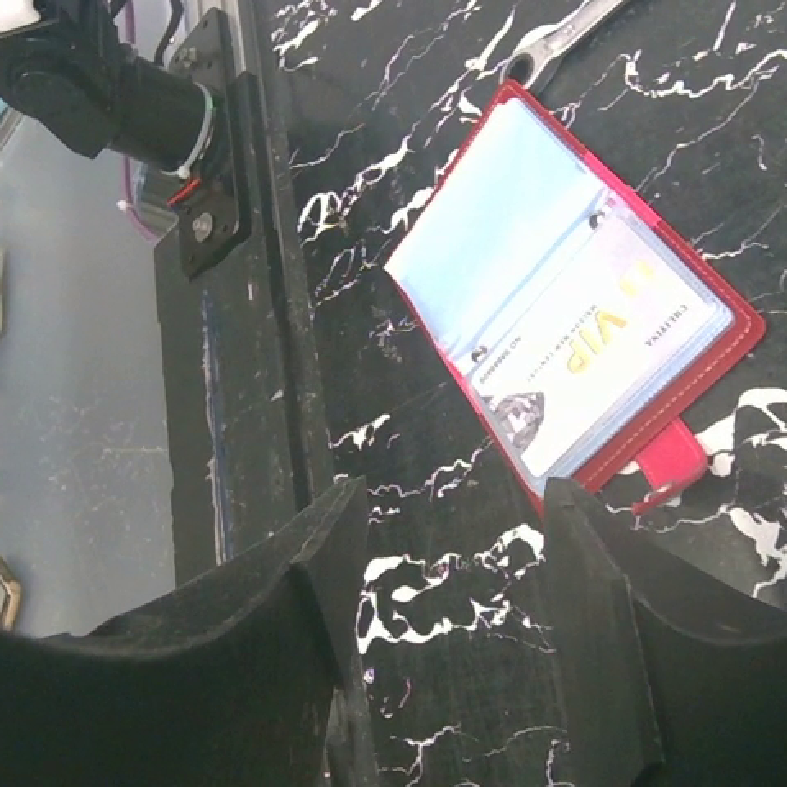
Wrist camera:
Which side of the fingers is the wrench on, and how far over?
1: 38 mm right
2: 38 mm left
1: 38 mm right
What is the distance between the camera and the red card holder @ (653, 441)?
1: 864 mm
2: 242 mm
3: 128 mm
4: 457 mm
2: 242 mm
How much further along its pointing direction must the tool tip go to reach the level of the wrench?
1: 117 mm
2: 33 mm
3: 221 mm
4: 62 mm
3: 221 mm
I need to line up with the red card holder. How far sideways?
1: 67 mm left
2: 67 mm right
2: 67 mm right
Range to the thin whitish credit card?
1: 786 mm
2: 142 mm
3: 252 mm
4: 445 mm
3: 252 mm
